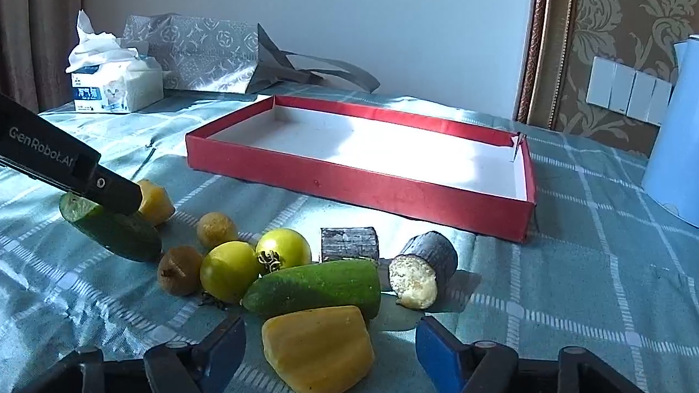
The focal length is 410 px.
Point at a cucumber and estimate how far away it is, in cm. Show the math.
Pixel: (345, 282)
Endpoints: (249, 288), (380, 289)
Apparent span = sqrt((380 - 249)^2 + (289 - 288)^2) = 131 px
Physical span: about 6.9 cm
Distance = focal length * physical span / apparent span = 410 * 6.9 / 131 = 21.6 cm
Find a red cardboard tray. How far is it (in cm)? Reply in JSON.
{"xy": [466, 176], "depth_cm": 39.4}
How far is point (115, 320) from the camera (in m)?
0.206
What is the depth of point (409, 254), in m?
0.230
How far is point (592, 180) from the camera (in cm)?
42.9
